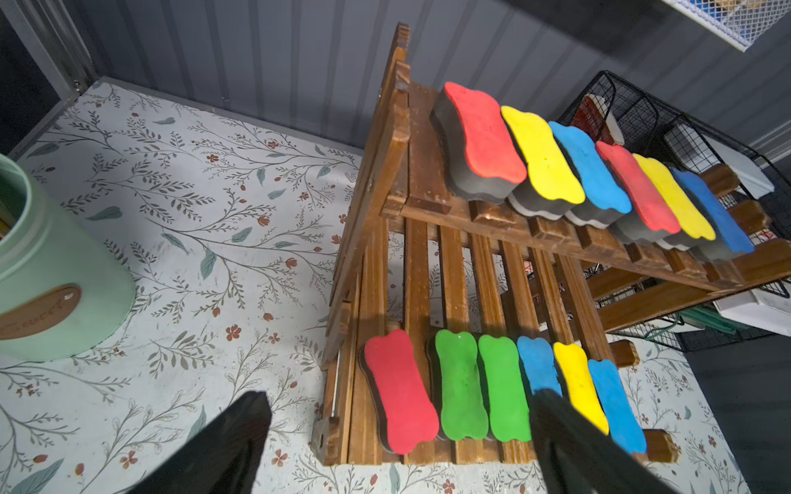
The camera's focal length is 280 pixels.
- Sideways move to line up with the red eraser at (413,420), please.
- Maybe 12mm right.
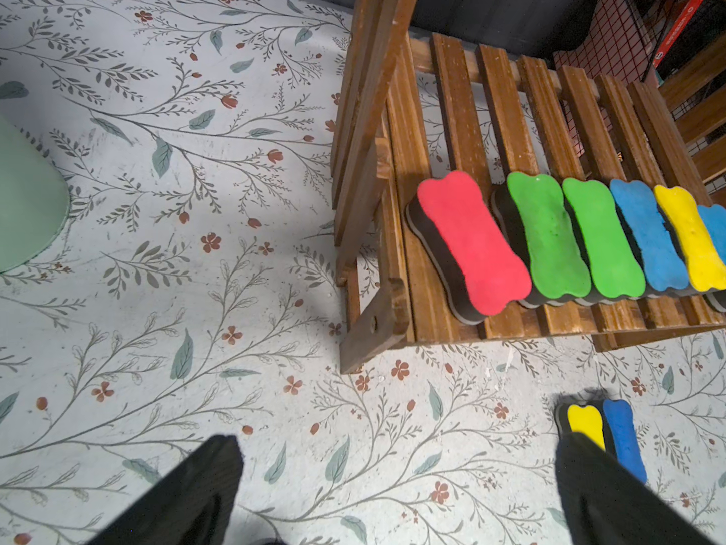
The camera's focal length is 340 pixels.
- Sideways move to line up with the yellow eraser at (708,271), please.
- Maybe 196mm right.
